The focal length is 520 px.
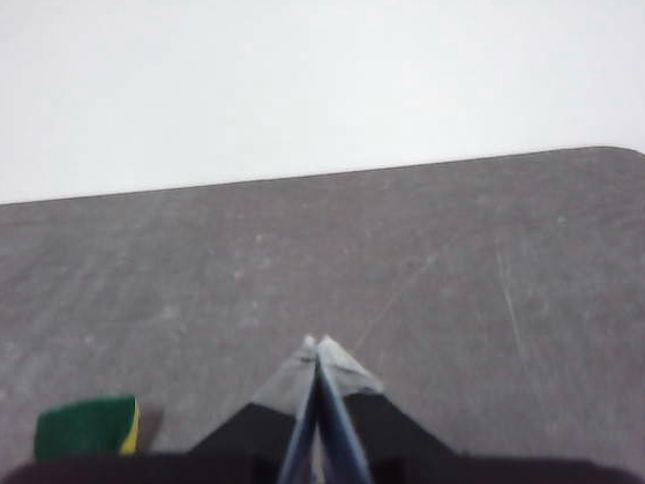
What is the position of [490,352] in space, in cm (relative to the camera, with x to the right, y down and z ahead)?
(13.8, 9.1, 42.5)

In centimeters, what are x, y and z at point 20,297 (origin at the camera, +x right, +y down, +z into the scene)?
(-32.7, 6.0, 56.2)

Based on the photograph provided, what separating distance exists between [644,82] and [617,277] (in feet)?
1.317

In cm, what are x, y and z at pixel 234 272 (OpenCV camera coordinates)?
(-9.7, 3.3, 57.0)

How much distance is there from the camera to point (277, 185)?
77.9 centimetres

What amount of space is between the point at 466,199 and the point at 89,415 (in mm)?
505

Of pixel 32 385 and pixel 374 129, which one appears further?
pixel 374 129

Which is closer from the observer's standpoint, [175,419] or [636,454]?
[636,454]

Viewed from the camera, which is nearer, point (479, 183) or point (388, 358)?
point (388, 358)

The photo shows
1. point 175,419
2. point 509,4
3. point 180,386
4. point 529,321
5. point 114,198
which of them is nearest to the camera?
point 175,419

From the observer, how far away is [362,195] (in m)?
0.720

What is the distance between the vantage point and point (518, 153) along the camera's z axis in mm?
801

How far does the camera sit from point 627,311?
45.6cm

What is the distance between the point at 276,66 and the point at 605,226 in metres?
0.465

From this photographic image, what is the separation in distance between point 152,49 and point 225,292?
385 millimetres

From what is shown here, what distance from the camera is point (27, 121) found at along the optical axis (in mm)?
758

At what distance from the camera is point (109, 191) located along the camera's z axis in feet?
2.669

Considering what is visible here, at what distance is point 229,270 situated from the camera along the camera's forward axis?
57.4 cm

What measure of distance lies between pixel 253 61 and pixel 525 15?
36.9cm

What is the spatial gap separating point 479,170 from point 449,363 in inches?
16.30

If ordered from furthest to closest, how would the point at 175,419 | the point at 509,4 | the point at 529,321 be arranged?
the point at 509,4
the point at 529,321
the point at 175,419

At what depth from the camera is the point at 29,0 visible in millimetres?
684

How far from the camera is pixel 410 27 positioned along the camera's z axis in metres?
0.709
